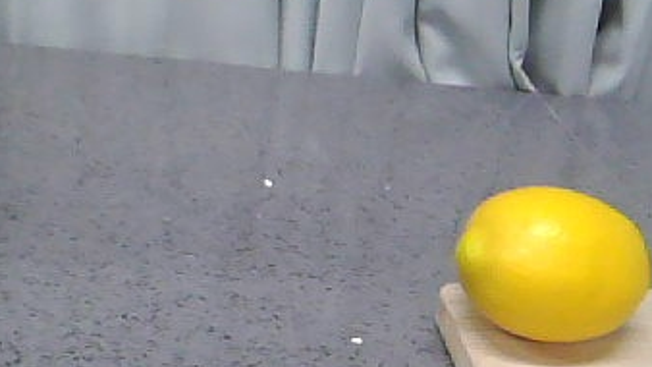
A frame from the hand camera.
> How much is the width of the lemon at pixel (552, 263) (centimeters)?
7.9cm
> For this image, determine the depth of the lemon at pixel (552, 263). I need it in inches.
14.4in
